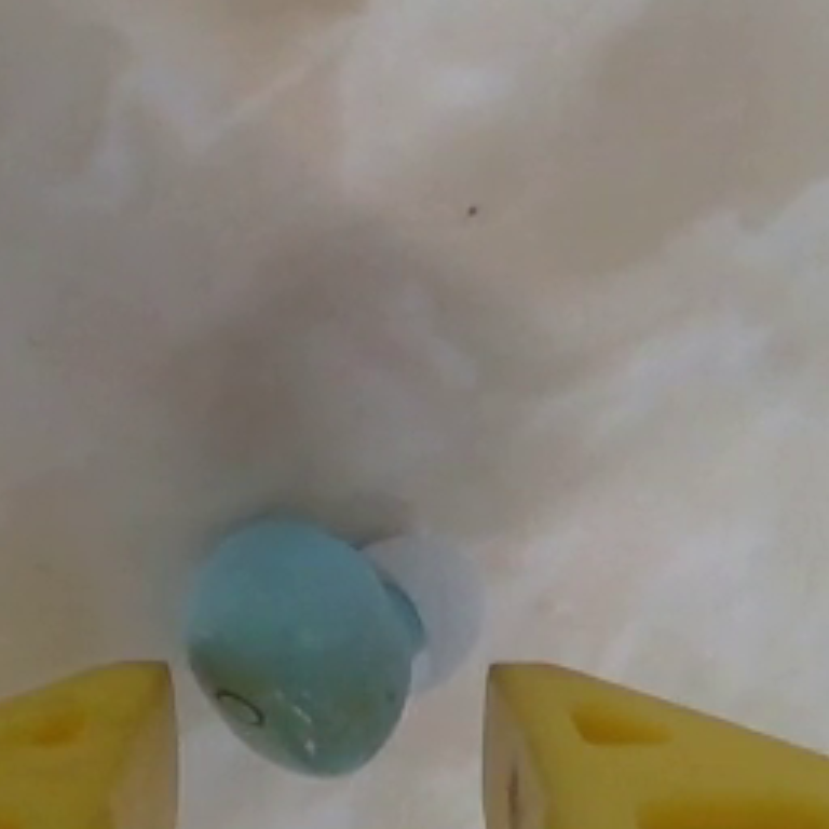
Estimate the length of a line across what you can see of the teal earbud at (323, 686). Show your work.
Real span ≈ 1.7 cm
Opposite edges: (312, 775), (342, 541)
Span in pixels = √((342 − 312)² + (775 − 541)²) = 236 px
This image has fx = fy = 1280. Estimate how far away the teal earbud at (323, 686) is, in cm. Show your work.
Distance = focal length × real span ÷ span in pixels = 1280 × 1.7 ÷ 236 = 9.2 cm
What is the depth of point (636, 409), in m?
0.120
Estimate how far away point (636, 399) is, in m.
0.120
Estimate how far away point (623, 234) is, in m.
0.109
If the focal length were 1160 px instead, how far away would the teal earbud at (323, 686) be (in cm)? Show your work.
Distance = focal length × real span ÷ span in pixels = 1160 × 1.7 ÷ 236 = 8.4 cm
